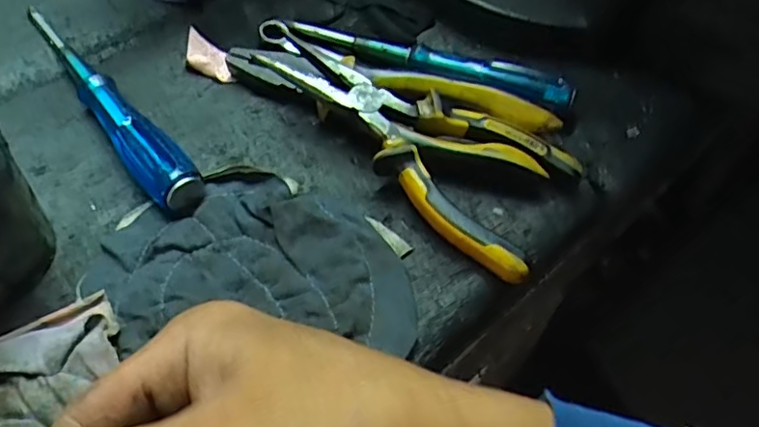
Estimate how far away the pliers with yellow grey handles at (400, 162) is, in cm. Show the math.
Opposite edges: (261, 26), (526, 276)
Real size parallel to the image plane ~ 20.9 cm
Size in the image = sqrt((526 - 261)**2 + (276 - 26)**2) = 364 px
Focal length ~ 600 px
Distance from the camera = focal length * real size / size in the image = 600 * 20.9 / 364 = 34.5 cm
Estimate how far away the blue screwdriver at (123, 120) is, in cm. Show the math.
Opposite edges: (27, 16), (205, 196)
Real size parallel to the image plane ~ 14.7 cm
Size in the image = sqrt((205 - 27)**2 + (196 - 16)**2) = 253 px
Distance from the camera = focal length * real size / size in the image = 600 * 14.7 / 253 = 34.9 cm
